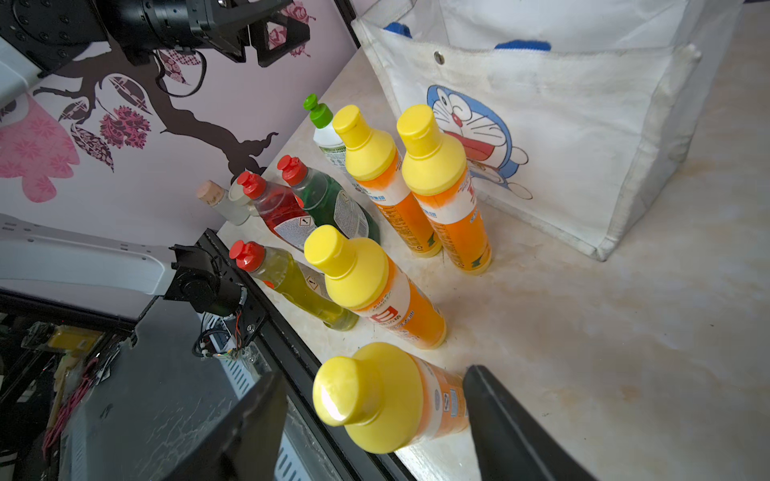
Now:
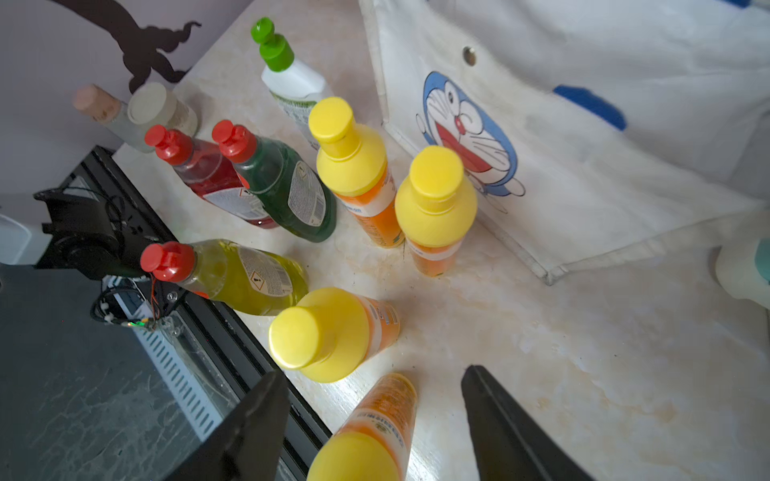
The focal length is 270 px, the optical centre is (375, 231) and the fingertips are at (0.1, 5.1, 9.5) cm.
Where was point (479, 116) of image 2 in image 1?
[464, 101]
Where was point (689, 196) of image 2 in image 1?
[627, 78]
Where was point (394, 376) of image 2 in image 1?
[447, 375]
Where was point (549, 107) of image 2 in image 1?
[495, 61]
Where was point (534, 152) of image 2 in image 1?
[511, 109]
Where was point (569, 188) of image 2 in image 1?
[553, 130]
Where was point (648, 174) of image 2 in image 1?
[582, 74]
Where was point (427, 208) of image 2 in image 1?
[415, 153]
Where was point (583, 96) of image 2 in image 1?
[515, 43]
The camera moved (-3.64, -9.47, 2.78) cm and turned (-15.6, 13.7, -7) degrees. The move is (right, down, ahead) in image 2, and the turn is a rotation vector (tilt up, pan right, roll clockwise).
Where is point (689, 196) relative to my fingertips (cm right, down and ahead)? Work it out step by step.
Match in image 1: (627, 78)
Lens distortion: small
With the camera's turn undone = (627, 78) rotated by (15.6, -13.7, 7) degrees = (577, 36)
Disparity in y = 36 − 196 = -160 px
Pixels from centre = 36 − 231 = -195 px
Depth = (focal length × move down − pixels from centre × move ahead) ÷ disparity = (270 × (-9.47) − (-195) × 2.78) ÷ (-160) = (-2556.9 − (-542.1)) ÷ (-160) = -2014.8 ÷ (-160) = 12.6 cm
Right of the camera = (x − centre x) × depth ÷ focal length = (689 − 375) × 12.6 ÷ 270 = 14.7 cm
Down from the camera = (y − centre y) × depth ÷ focal length = (196 − 231) × 12.6 ÷ 270 = -1.6 cm
Offset = (right, down, depth) − fingertips = (14.7, -1.6, 12.6) − (0.1, 5.1, 9.5) = (14.6, -6.7, 3.1) cm
Between the fingers? no
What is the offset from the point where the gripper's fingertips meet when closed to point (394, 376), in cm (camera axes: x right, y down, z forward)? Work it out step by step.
Match in image 1: (447, 375)
Lens distortion: small
With the camera's turn undone = (447, 375) rotated by (15.6, -13.7, 7) degrees = (365, 291)
Disparity in y = 291 − 376 = -85 px
Pixels from centre = 291 − 231 = 60 px
Depth = (focal length × move down − pixels from centre × move ahead) ÷ disparity = (270 × (-9.47) − 60 × 2.78) ÷ (-85) = (-2556.9 − 166.8) ÷ (-85) = -2723.7 ÷ (-85) = 32.0 cm
Right of the camera ≈ 2.3 cm
Down from the camera ≈ 16.0 cm
Offset = (right, down, depth) − fingertips = (2.3, 16.0, 32.0) − (0.1, 5.1, 9.5) = (2.2, 10.9, 22.5) cm
Between the fingers? no
